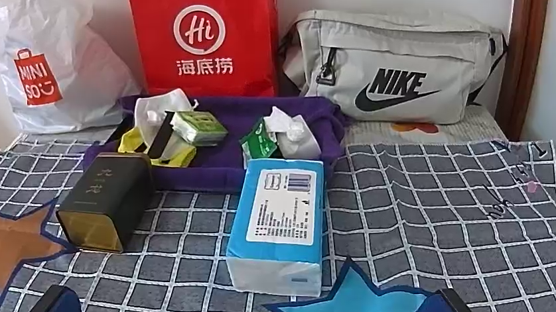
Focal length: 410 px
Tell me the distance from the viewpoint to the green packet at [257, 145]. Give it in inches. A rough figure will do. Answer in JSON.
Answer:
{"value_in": 22}
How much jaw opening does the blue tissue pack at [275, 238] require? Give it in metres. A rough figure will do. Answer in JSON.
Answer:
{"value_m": 0.09}
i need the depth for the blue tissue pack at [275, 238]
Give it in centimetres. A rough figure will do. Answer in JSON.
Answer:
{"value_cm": 39}
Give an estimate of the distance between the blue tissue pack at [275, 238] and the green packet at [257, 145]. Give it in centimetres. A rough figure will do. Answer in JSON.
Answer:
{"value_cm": 21}
